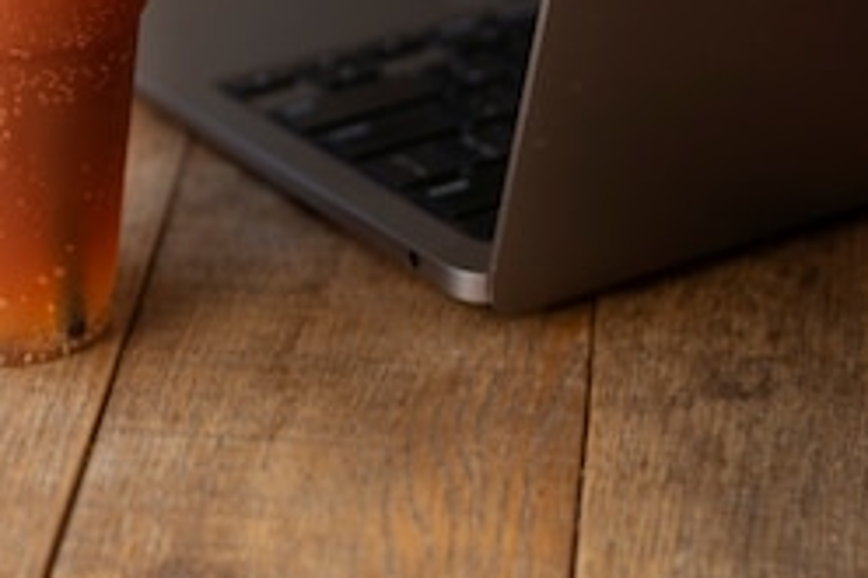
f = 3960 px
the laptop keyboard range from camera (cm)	97.7
